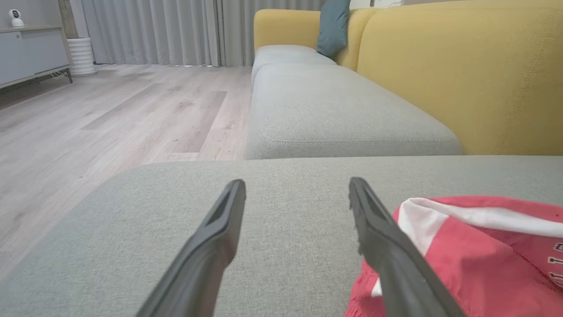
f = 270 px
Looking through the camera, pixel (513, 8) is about 23.6 in away.
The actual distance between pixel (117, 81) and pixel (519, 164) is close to 121.3 in.
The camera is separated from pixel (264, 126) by 27.2 in.
